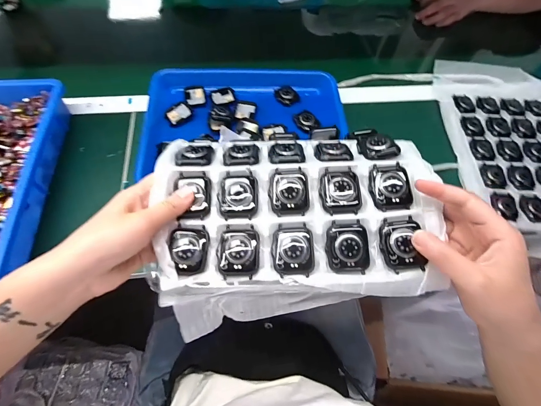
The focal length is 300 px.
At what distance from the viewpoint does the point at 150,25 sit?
1.444 metres

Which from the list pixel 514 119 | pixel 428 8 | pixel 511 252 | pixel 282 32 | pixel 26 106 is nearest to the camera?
pixel 511 252

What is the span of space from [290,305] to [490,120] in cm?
50.0

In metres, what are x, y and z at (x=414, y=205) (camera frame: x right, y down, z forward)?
(0.134, 0.003, 0.275)

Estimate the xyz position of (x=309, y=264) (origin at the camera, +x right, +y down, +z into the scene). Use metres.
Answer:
(0.034, 0.054, 0.262)

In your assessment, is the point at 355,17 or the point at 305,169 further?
the point at 355,17

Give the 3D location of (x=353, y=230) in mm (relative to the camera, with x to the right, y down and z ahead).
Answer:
(75, 25, 269)

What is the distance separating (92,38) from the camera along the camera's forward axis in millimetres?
1294

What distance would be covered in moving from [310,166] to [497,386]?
30.5cm

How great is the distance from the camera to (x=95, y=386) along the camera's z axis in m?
0.763

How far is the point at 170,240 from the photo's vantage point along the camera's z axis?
266 mm

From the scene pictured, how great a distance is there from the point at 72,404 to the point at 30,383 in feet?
0.437

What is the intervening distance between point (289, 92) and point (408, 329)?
2.054 feet

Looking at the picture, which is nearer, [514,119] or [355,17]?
[514,119]

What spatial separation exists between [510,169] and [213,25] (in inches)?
61.68

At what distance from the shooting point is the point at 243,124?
1.587 ft

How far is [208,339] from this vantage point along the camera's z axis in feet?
1.607

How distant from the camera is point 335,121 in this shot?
491 mm

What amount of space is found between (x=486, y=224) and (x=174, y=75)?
0.491m

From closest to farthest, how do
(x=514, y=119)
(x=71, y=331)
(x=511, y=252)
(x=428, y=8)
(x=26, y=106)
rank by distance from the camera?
(x=511, y=252)
(x=26, y=106)
(x=514, y=119)
(x=428, y=8)
(x=71, y=331)

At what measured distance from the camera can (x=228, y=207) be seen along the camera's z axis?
274 millimetres

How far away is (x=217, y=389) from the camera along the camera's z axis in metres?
0.404
